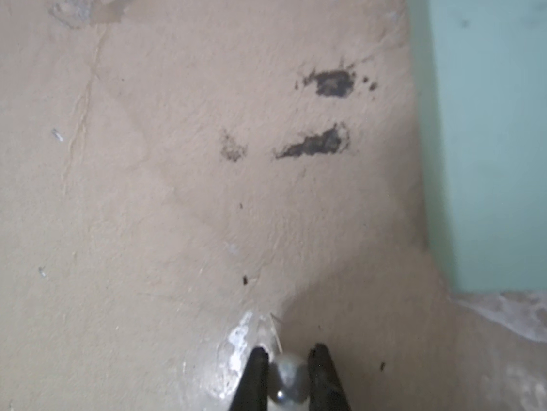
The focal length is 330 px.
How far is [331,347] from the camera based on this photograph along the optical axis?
0.334 feet

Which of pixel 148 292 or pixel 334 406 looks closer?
pixel 334 406

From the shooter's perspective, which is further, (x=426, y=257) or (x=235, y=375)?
(x=235, y=375)

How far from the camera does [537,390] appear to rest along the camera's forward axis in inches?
3.32

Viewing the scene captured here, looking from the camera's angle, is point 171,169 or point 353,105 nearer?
point 353,105

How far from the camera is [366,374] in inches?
3.88

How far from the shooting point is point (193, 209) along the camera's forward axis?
0.381 ft

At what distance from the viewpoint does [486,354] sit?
0.288 ft

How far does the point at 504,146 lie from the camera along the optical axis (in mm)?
56

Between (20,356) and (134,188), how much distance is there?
0.302 ft

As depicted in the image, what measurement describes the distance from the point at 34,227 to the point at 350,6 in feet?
0.485

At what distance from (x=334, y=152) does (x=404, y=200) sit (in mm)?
24

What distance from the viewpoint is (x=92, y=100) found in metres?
0.129

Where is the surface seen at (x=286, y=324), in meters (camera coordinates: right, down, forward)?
(0.004, 0.035, 0.106)

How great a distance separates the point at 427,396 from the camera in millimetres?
93

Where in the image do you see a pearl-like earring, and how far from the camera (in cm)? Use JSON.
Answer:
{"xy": [289, 376], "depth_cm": 9.8}

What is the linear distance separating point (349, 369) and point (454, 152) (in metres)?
0.070

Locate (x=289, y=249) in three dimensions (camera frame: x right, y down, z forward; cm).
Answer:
(0.5, 1.3, 10.5)
